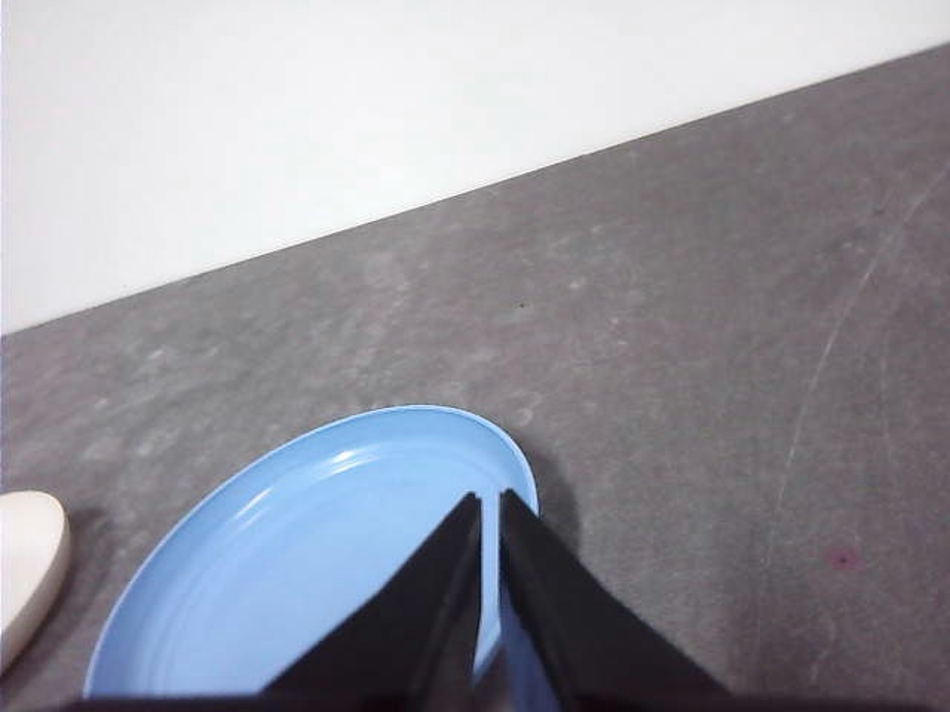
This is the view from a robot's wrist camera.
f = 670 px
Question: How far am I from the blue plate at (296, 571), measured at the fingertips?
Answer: 222 mm.

